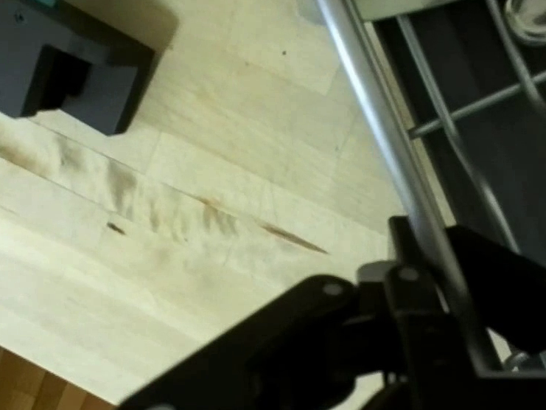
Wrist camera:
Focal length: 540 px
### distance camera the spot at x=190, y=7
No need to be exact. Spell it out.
two hundred fifty-four millimetres

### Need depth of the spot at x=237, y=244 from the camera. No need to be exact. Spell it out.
two hundred sixty-two millimetres

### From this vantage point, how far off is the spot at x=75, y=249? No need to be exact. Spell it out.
two hundred eighty-one millimetres

